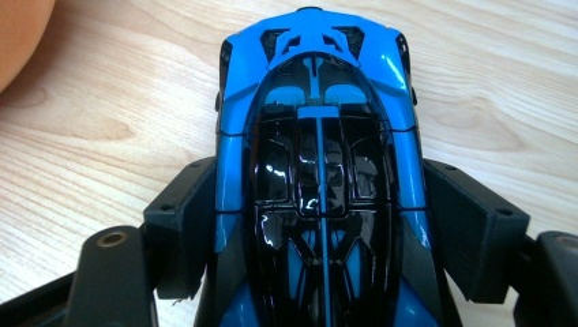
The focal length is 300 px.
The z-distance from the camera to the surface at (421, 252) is 2.9 inches.
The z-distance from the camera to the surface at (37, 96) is 5.8 inches.
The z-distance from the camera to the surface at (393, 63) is 3.5 inches.
